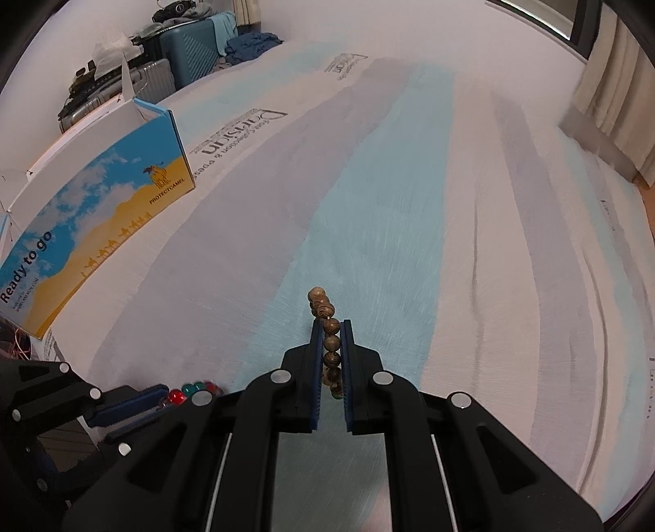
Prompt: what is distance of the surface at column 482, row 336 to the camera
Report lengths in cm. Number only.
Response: 21.0

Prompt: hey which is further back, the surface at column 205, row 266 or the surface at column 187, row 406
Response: surface at column 205, row 266

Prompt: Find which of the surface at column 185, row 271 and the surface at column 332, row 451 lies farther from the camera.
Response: surface at column 185, row 271

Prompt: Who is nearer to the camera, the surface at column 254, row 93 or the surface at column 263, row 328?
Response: surface at column 263, row 328

